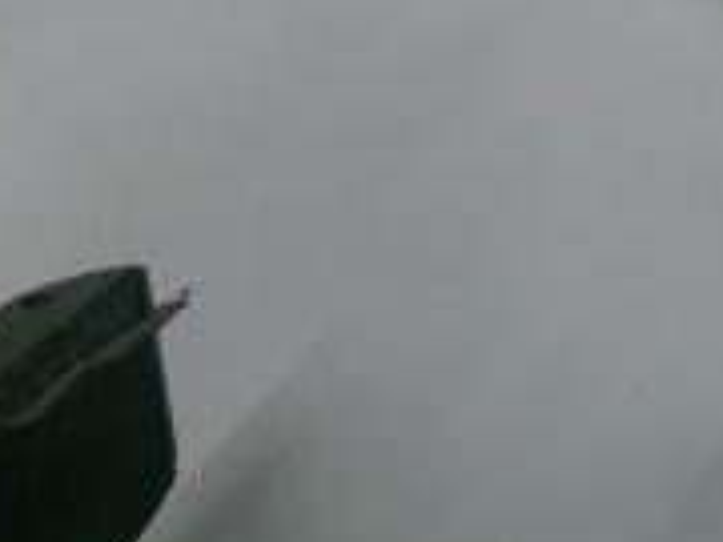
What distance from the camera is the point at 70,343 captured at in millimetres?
78

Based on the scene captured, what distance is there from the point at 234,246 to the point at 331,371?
0.076 ft

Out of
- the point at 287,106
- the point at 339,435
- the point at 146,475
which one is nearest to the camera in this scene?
the point at 146,475

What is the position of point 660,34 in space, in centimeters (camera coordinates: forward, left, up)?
(13.0, -4.6, 3.7)

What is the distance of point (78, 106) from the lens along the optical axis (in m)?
0.139

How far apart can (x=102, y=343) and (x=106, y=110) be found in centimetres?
6.6

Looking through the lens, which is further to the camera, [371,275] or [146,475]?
[371,275]

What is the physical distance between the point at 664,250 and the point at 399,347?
0.125 feet

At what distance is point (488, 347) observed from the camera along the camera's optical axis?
0.367ft

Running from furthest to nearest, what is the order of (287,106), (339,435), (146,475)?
(287,106) > (339,435) > (146,475)

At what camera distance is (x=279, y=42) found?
0.140 metres

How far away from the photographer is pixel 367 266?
120 millimetres

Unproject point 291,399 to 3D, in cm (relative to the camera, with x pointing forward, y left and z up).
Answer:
(11.3, 0.8, -1.6)

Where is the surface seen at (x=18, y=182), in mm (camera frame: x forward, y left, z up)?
(135, 47, 12)

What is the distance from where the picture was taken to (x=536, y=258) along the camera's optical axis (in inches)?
4.58

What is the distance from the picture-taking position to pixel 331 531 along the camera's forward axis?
0.105 m

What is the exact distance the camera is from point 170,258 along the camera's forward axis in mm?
125

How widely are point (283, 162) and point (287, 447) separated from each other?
0.138ft

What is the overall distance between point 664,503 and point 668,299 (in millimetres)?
27

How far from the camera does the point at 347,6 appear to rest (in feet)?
0.463

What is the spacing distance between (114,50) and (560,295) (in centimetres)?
7.9

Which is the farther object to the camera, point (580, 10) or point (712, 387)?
point (580, 10)

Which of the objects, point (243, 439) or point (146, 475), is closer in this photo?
point (146, 475)
